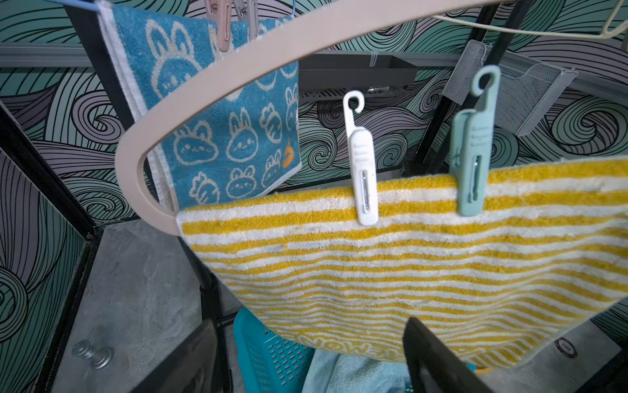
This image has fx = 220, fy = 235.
<question>How far is the fingertip position from the bunny towel located at (230, 156)? No need to be exact.</question>
<answer>25 centimeters</answer>
<question>How far forward until the jaws are level with the striped towel located at (504, 276)? No need to be exact.</question>
<answer>6 centimeters</answer>
<question>Say whether the arm needs to shift left or right to align with the striped towel located at (504, 276).</question>
<answer>right</answer>
